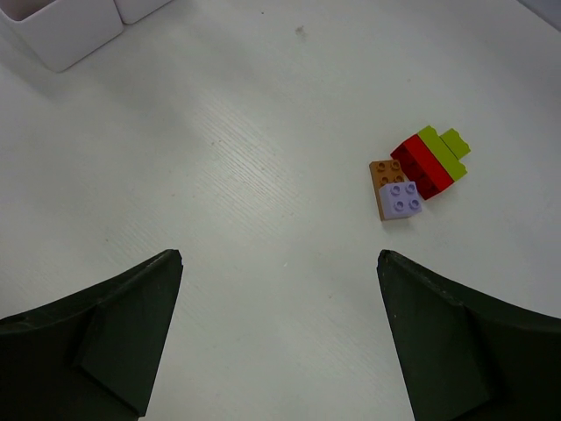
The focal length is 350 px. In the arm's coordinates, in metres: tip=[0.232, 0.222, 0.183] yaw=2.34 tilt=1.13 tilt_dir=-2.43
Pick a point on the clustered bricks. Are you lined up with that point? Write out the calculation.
Clustered bricks: pixel (416, 171)
Going straight down, the gripper lands at: (257, 284)
Error right in the image ≈ 0.162 m
Error up in the image ≈ 0.114 m
Image right, in the arm's axes = (cos(yaw), sin(yaw)) = (cos(2.34), sin(2.34)) = (-0.696, 0.718)
Image up, in the arm's axes = (-sin(yaw), cos(yaw)) = (-0.718, -0.696)
Move = error right × image right + error up × image up = 0.162 × (-0.696, 0.718) + 0.114 × (-0.718, -0.696) = (-0.195, 0.037) m
New position = tip + move = (0.232, 0.222) + (-0.195, 0.037) = (0.037, 0.259) m
Length of the move = √((-0.195)² + 0.037²) = 0.198 m
Lined up (within 0.02 m)? 0.198 ≥ 0.02, so no
